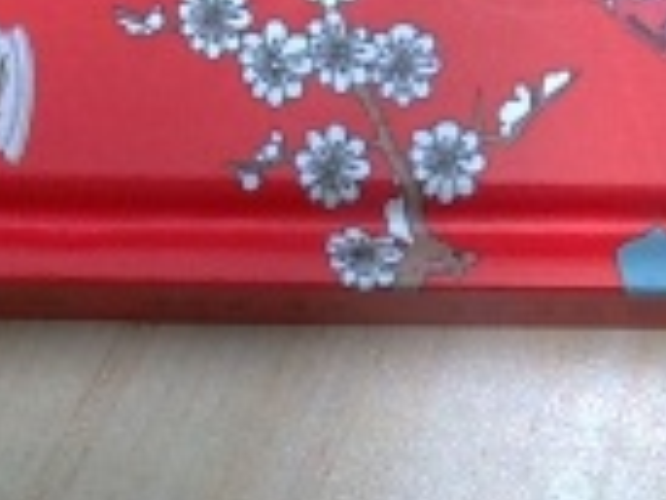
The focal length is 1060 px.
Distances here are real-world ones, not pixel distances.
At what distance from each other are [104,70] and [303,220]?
0.068 ft

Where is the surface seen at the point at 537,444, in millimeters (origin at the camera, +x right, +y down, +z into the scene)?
(18, 17, 99)

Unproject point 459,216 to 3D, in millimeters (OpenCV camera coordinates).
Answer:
(10, -3, 87)

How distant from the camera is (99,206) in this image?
0.279 feet

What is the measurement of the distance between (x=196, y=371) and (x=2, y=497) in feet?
0.07

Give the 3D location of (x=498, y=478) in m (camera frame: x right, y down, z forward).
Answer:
(0.014, 0.020, 0.097)

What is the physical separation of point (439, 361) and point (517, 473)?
0.039 ft

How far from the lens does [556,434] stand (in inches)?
3.91

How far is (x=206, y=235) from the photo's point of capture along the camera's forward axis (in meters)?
0.09

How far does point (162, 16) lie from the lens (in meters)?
0.09

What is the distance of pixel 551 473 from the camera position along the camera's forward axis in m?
0.10

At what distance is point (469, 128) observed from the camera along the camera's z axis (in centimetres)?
8.7

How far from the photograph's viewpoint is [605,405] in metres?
0.10

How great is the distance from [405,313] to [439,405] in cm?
1.3

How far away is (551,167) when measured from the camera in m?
0.09

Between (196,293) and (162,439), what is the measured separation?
0.056 feet

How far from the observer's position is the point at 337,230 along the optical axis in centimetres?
8.6
